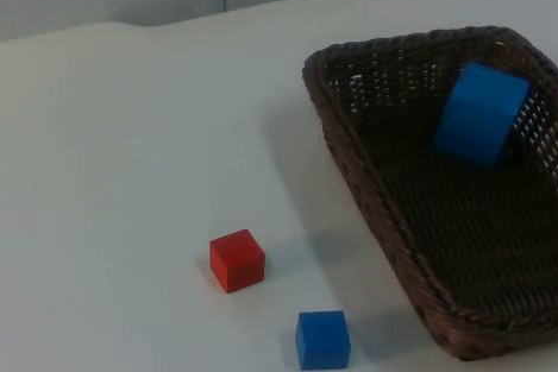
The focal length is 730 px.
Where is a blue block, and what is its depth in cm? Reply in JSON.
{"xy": [323, 340], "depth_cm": 45.1}
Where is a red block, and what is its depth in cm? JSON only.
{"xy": [237, 262], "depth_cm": 49.4}
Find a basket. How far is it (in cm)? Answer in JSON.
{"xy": [380, 209], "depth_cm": 47.0}
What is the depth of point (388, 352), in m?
0.478
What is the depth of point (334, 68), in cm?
58.1
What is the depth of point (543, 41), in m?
0.708
